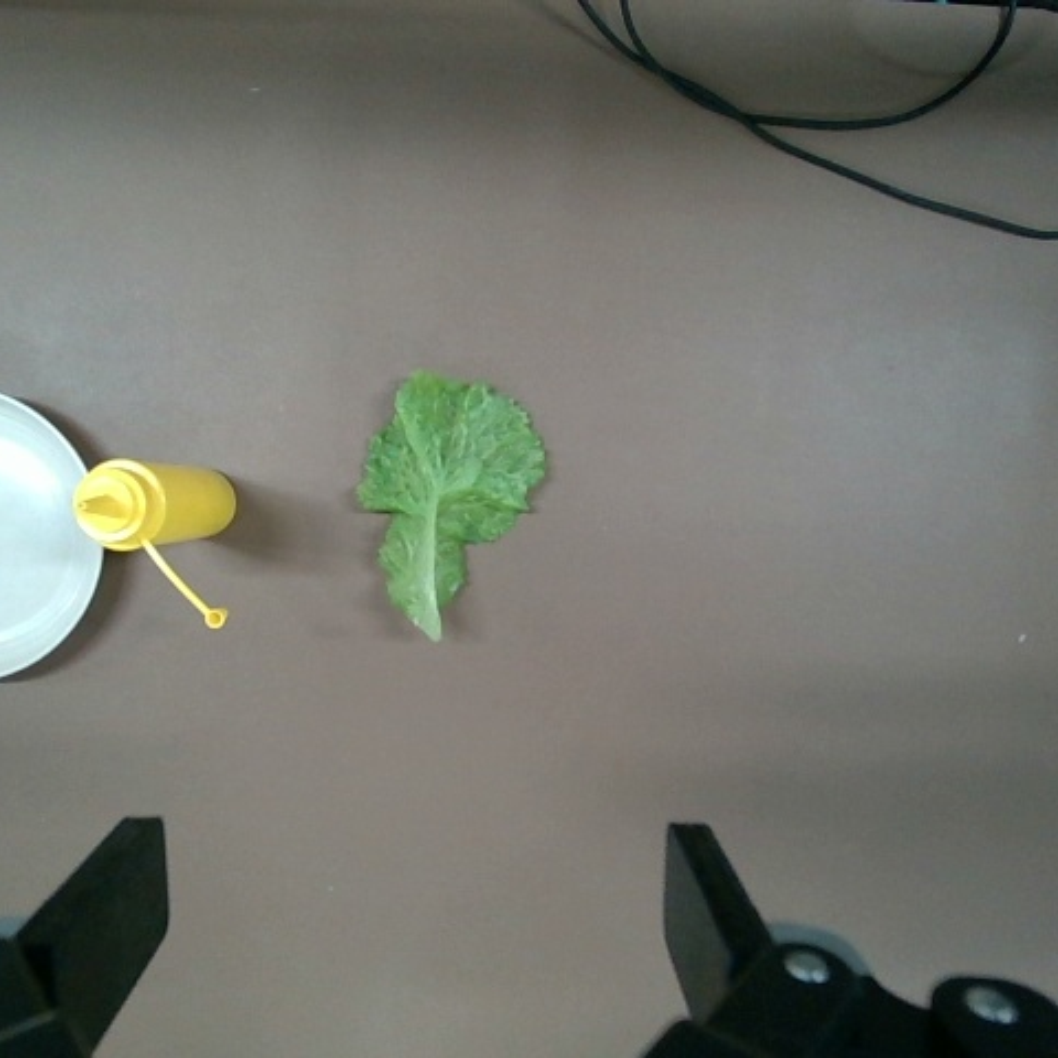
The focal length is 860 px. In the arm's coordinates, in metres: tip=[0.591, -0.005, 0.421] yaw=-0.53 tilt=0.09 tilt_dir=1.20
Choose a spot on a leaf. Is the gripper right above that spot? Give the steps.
Leaf: pixel (457, 461)
Going straight down, the gripper lands at: (467, 602)
Gap right in the image ≈ -0.005 m
Gap up in the image ≈ 0.096 m
Image right, in the arm's axes = (cos(yaw), sin(yaw)) = (cos(-0.53), sin(-0.53)) = (0.863, -0.506)
Image up, in the arm's axes = (-sin(yaw), cos(yaw)) = (0.506, 0.863)
Move = gap right · image right + gap up · image up = -0.005 · (0.863, -0.506) + 0.096 · (0.506, 0.863) = (0.044, 0.085) m
Target = tip + move = (0.591, -0.005) + (0.044, 0.085) = (0.635, 0.080) m
Length of the move = √(0.044² + 0.085²) = 0.096 m
Lined up (within 0.02 m)? 0.096 ≥ 0.02, so no
